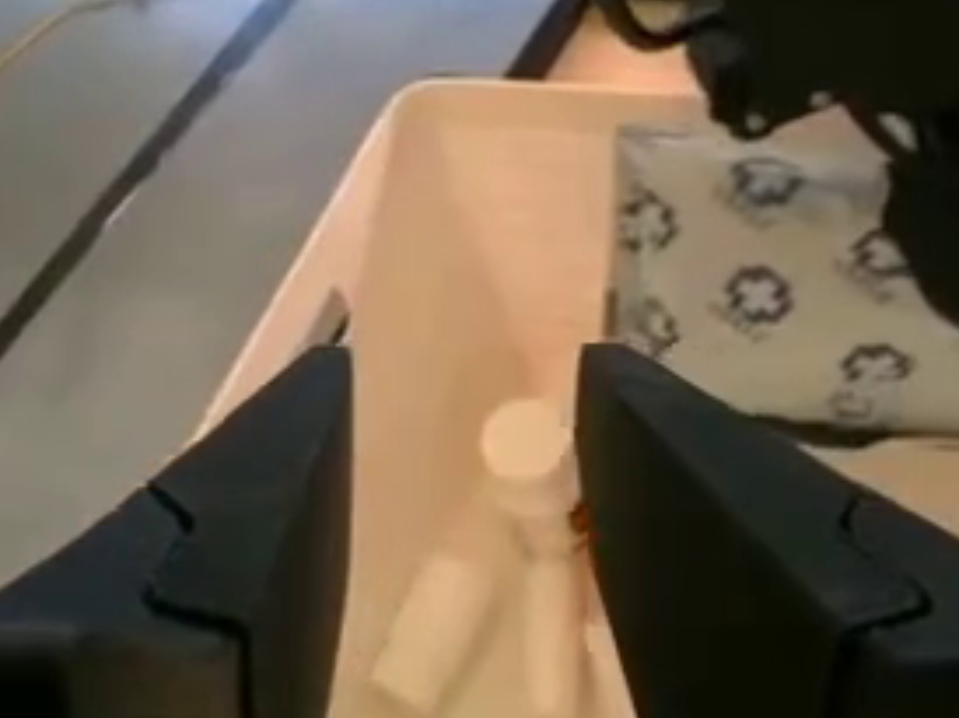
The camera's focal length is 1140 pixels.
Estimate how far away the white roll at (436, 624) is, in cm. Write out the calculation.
True span ≈ 7.2 cm
Edges: (399, 699), (468, 561)
Span in pixels = √((468 − 399)² + (699 − 561)²) = 154 px
Depth = focal length × true span / span in pixels = 1140 × 7.2 / 154 = 53.3 cm
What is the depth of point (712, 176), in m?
0.479
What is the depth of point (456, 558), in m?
0.572
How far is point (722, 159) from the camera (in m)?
0.474
